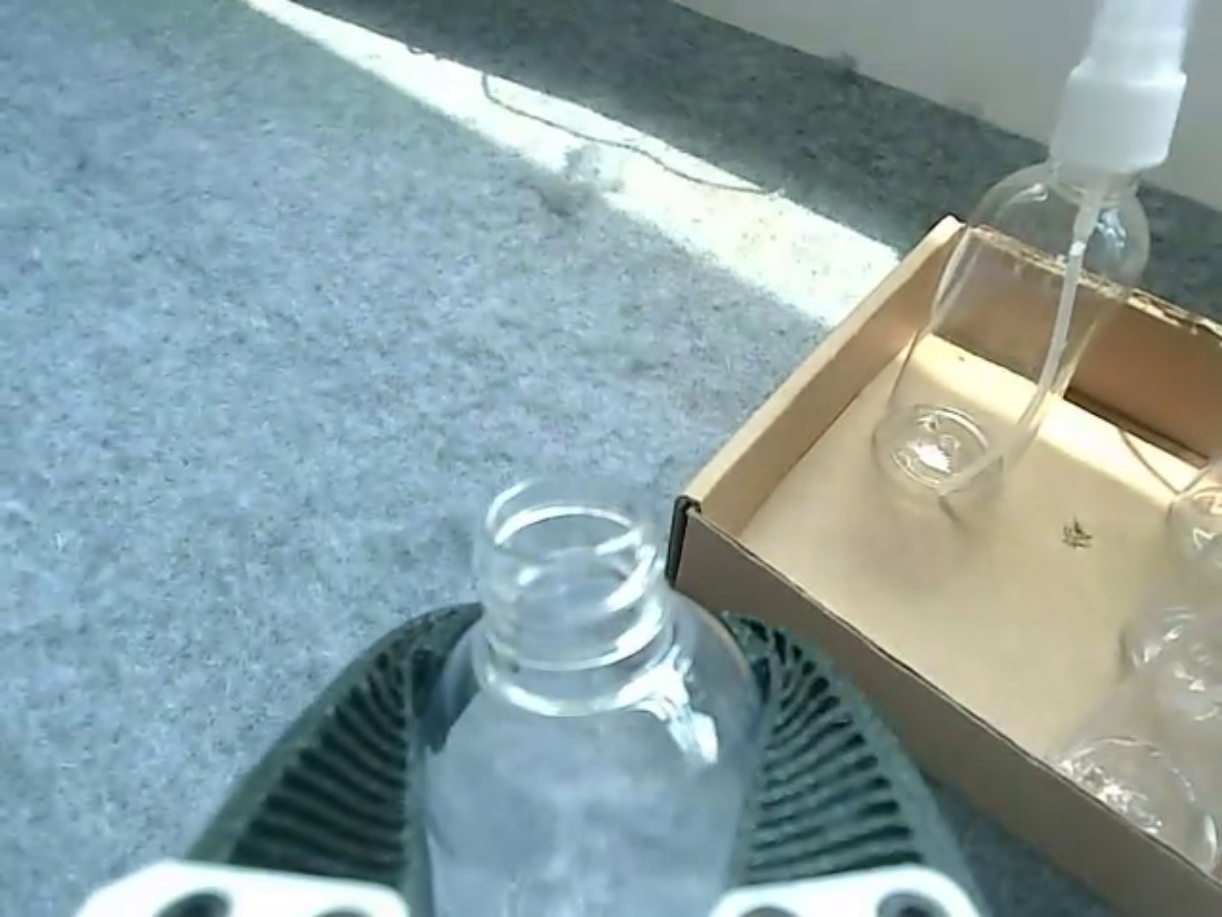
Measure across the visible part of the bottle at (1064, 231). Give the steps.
True size ≈ 13.2 cm
Edge pixels: (907, 485), (1184, 39)
Apparent size = √((1184 − 907)² + (485 − 39)²) = 525 px
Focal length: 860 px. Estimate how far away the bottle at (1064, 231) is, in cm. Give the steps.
Depth = focal length × true size ÷ apparent size = 860 × 13.2 ÷ 525 = 21.6 cm
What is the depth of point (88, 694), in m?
0.211
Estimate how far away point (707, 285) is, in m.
0.316
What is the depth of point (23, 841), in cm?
19.0
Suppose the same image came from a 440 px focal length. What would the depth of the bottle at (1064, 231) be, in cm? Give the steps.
Depth = focal length × true size ÷ apparent size = 440 × 13.2 ÷ 525 = 11.1 cm
